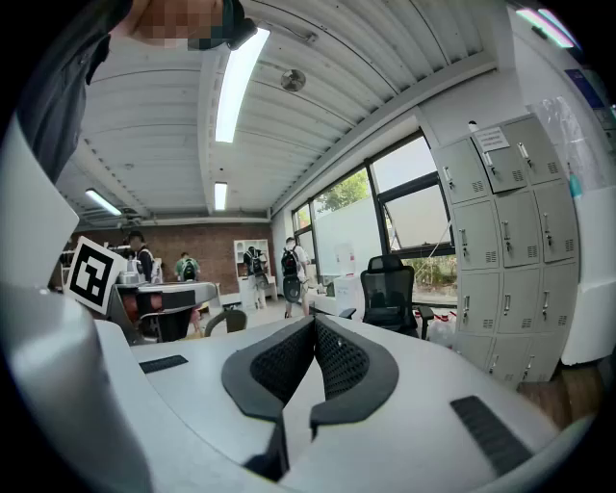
Prompt: From where this photo was taken, how far away is the point at column 367, row 153, in m?
Response: 1.85 metres

Prompt: From where this photo was taken, how far away is the point at column 321, row 310, in m?
Response: 2.69 metres

Prompt: From where this photo was taken, how far away is the point at column 395, row 326, in m?
Response: 1.02 metres

Prompt: From where this photo was taken, how far away is the point at column 280, row 190, in m?
Response: 3.38 metres

Prompt: From where this photo was taken, how far away is the point at column 437, row 298, in m?
Response: 1.39 metres

Prompt: From where this photo was taken, how far away is the point at column 187, row 238, in m?
Response: 3.35 metres

